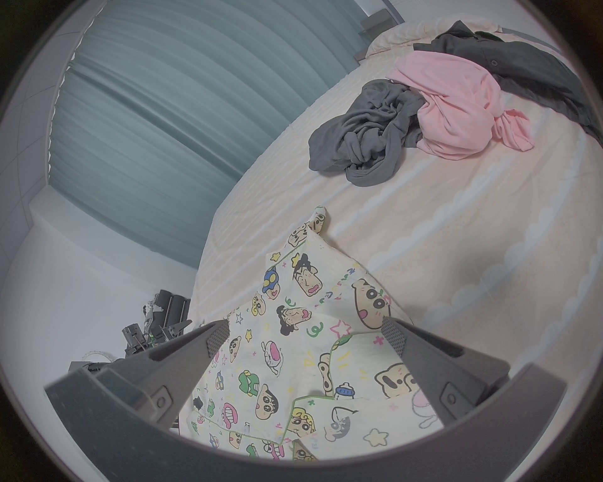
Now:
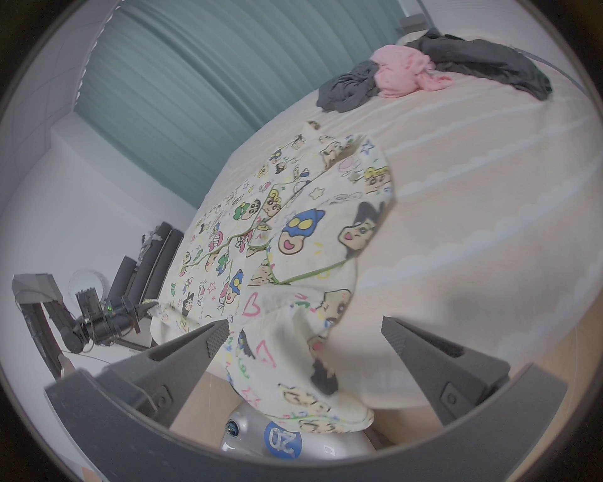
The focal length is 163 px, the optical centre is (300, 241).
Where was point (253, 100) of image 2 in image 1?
[225, 148]
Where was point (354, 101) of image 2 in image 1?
[386, 169]
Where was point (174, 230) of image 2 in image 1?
[175, 296]
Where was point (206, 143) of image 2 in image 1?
[188, 203]
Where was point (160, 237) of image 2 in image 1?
[160, 308]
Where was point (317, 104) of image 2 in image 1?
[312, 166]
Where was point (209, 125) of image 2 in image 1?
[186, 183]
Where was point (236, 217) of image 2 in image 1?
[244, 391]
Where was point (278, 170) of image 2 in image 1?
[286, 330]
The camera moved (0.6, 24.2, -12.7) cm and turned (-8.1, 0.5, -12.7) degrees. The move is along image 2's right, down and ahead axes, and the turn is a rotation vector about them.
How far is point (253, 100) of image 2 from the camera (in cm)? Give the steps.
Same point in image 1: (225, 148)
Lens distortion: too large to triangulate
Estimated depth ~ 116.0 cm
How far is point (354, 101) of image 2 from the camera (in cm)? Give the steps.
Same point in image 1: (386, 169)
Lens distortion: too large to triangulate
Estimated depth ~ 30.6 cm
